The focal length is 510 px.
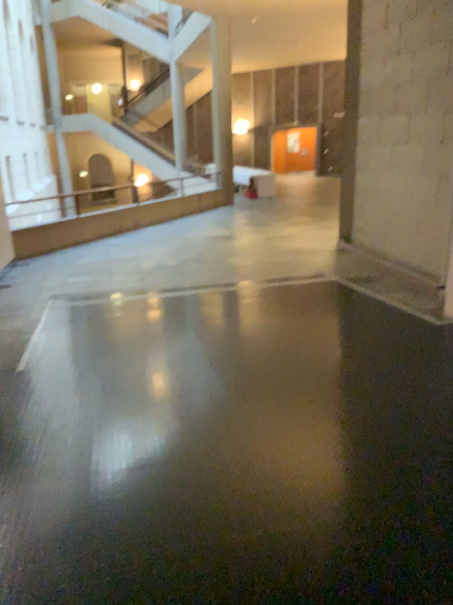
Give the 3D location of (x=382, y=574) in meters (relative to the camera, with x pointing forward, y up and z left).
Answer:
(1.81, -0.99, -0.56)

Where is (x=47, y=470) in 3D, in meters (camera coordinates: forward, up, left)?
(2.54, -0.87, 0.89)

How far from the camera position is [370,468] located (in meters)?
2.43

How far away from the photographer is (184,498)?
7.47 ft

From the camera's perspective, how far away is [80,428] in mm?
2945

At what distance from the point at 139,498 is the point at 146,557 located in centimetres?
37

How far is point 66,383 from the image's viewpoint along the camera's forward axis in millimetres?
3615

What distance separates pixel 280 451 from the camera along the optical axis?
2.61m

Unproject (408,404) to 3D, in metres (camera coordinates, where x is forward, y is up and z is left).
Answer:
(3.02, -0.64, -1.08)

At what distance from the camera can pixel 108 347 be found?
425cm

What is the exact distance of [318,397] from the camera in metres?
3.19

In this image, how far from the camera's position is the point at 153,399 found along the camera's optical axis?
10.8 ft

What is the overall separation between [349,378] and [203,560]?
1.82m

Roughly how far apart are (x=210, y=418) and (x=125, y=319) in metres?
2.14

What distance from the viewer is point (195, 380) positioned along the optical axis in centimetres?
354

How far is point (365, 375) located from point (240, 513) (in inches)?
62.6

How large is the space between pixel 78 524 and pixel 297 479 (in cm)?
99

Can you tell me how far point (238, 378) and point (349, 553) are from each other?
1.71m
